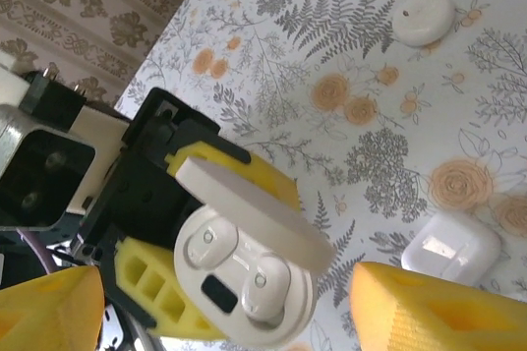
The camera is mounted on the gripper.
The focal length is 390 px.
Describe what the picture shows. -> A robot with yellow gripper fingers is over a floral-patterned surface, with an open white earbud case in the middle and other white cases nearby.
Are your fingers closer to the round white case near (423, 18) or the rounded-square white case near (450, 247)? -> rounded-square white case
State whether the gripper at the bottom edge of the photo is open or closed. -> Open
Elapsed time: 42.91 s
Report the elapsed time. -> 42.91 s
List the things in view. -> Open earbud case with earbuds, two other white cases, yellow gripper fingers, black robot parts, floral tablecloth
